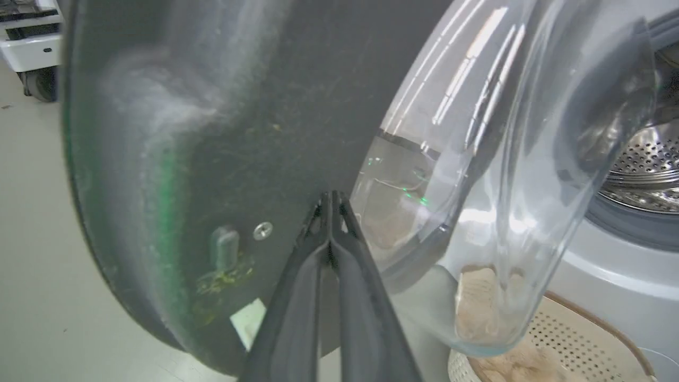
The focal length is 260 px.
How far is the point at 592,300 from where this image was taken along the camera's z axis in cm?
44.0

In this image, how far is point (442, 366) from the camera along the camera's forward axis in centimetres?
51.3

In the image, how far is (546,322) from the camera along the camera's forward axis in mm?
493

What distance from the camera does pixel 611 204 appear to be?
39.5cm

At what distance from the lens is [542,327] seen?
0.501m

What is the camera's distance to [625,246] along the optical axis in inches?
15.35

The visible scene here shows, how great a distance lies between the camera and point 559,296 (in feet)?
1.553
